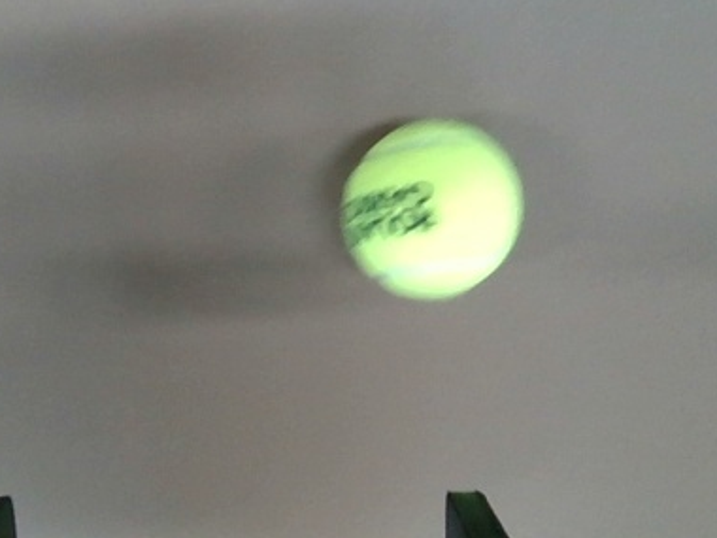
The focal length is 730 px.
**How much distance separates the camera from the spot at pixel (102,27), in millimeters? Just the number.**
286

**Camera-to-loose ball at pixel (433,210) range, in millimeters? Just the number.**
264

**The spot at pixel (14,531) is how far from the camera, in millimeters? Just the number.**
145

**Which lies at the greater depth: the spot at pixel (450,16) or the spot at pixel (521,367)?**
spot at pixel (521,367)

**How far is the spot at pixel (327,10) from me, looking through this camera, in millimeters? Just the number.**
288

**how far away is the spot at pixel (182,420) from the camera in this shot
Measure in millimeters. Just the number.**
360

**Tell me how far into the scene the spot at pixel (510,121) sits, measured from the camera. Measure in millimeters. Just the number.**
310

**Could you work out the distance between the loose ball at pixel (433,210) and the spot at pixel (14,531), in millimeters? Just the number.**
171

